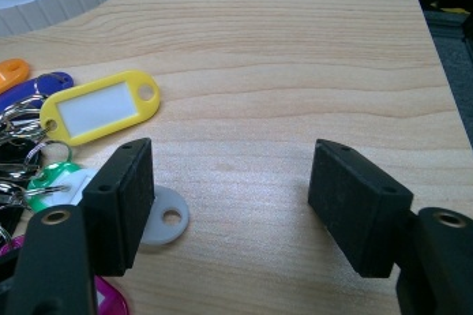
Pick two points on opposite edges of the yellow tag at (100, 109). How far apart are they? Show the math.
Real span ~ 2.1 cm
Edges: (92, 82), (108, 133)
Apparent span = sqrt((108 - 92)**2 + (133 - 82)**2) = 53 px
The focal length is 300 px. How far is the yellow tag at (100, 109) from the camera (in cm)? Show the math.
Depth = focal length * real span / apparent span = 300 * 2.1 / 53 = 11.9 cm
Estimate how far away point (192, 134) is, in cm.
12.4
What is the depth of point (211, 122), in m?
0.126
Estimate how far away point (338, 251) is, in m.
0.099
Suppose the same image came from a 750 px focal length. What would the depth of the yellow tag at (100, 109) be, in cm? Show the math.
Depth = focal length * real span / apparent span = 750 * 2.1 / 53 = 29.7 cm
